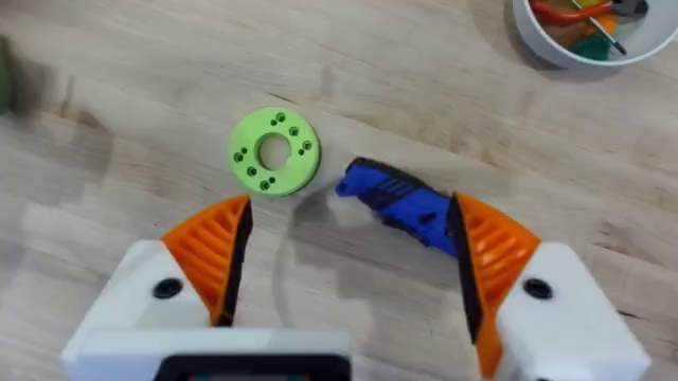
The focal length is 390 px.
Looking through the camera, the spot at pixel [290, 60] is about 40.6 centimeters away.
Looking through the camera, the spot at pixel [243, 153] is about 38.6 centimeters away.
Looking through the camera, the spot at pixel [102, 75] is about 40.5 centimeters away.
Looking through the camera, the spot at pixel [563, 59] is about 35.0 centimeters away.
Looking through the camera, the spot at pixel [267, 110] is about 38.4 centimeters away.
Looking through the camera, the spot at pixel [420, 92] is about 40.5 centimeters away.
